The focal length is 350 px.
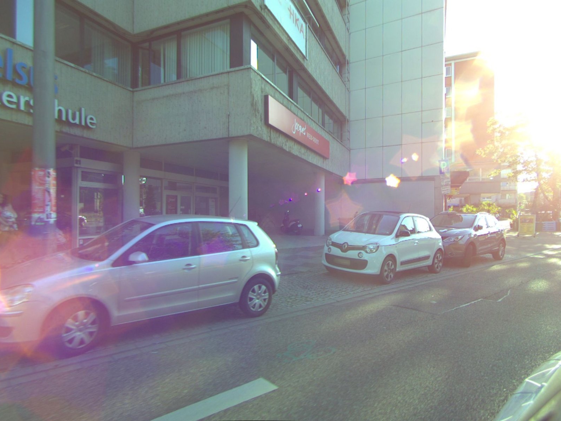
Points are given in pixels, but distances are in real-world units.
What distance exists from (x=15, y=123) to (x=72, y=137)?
186 cm

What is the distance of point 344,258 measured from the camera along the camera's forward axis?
26.3 ft

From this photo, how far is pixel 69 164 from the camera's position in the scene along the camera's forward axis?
1125 centimetres

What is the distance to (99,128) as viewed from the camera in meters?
10.7

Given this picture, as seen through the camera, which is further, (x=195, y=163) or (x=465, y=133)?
(x=465, y=133)

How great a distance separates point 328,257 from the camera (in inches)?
332

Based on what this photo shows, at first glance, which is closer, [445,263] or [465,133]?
[445,263]

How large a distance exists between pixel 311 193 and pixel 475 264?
49.9 ft

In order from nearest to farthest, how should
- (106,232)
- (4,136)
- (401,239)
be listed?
(106,232) < (401,239) < (4,136)

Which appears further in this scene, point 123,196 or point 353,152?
point 353,152

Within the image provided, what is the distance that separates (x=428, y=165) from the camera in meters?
21.9

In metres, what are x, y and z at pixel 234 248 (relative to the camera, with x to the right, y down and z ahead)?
(-0.67, 0.52, 4.98)

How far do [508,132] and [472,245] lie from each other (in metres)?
32.1

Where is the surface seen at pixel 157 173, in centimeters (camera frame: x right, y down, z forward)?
(-538, -154, 1488)

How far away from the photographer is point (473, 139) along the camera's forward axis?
4919 centimetres

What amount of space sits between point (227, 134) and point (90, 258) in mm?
7087

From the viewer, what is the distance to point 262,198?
2728cm

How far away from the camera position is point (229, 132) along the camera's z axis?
10.5 m

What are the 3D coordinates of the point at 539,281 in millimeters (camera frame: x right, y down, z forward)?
(5640, 1497, 8030)

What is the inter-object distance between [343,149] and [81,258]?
64.5ft

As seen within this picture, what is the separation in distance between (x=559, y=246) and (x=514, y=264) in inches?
325

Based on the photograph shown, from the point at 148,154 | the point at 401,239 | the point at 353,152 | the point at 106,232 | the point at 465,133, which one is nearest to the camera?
the point at 106,232

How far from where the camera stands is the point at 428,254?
355 inches
